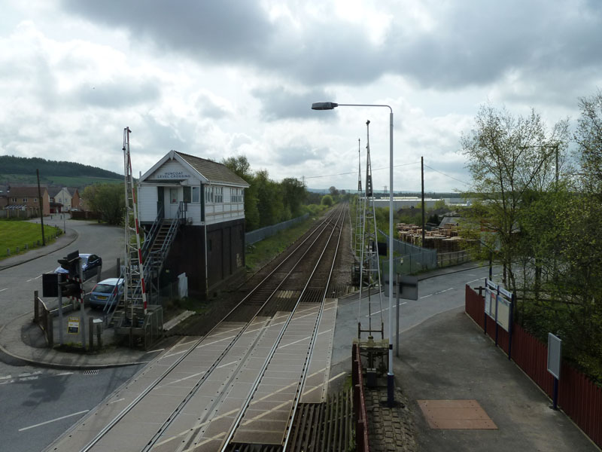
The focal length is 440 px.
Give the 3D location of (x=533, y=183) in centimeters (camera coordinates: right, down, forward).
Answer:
(962, -176, 1816)

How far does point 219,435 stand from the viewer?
1016 cm

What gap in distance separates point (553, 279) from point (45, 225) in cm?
6790

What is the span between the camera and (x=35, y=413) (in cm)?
1138

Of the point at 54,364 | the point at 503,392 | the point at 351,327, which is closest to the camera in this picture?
the point at 503,392

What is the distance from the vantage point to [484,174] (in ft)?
61.7

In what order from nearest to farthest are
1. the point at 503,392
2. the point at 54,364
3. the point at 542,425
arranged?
the point at 542,425
the point at 503,392
the point at 54,364

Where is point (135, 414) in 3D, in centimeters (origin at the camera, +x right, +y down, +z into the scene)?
(-427, 486, 1128)

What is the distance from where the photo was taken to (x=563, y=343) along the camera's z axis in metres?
12.4

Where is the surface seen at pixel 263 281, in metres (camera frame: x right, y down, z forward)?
(-2.50, 3.71, 29.41)

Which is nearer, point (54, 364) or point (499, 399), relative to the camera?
point (499, 399)

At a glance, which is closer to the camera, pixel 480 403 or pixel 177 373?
pixel 480 403

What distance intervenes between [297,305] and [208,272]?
17.2 ft

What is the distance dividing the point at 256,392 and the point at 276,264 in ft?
80.7

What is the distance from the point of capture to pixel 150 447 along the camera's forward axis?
9703 mm

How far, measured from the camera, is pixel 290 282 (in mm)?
29469

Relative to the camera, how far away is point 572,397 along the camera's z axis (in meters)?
10.5

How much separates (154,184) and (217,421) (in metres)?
15.7

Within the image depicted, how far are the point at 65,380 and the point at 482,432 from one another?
1199cm

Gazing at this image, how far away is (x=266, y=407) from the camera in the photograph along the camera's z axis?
461 inches

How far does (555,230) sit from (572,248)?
2.35 metres

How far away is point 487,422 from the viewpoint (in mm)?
10484
